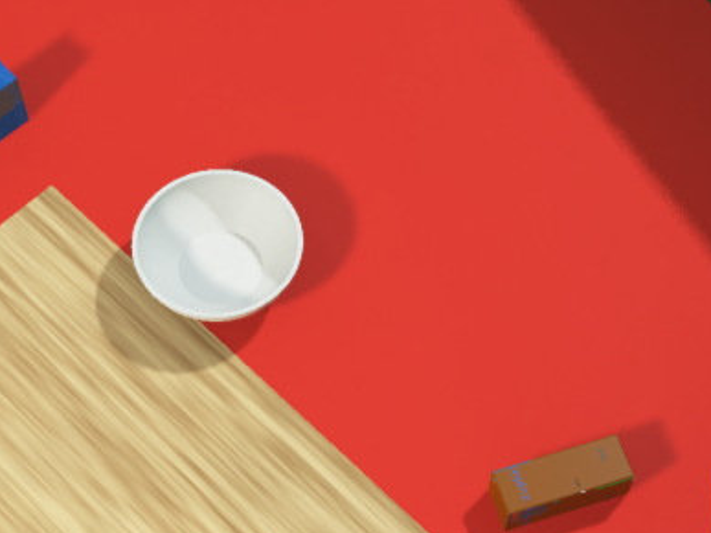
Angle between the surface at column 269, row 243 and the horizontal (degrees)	41
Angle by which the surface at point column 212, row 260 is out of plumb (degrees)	90
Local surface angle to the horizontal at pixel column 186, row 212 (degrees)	48
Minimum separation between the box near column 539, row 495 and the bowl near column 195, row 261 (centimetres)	16
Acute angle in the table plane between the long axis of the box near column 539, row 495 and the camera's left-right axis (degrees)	18
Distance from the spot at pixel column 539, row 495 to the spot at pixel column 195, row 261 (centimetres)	25
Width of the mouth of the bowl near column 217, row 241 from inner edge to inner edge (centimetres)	9
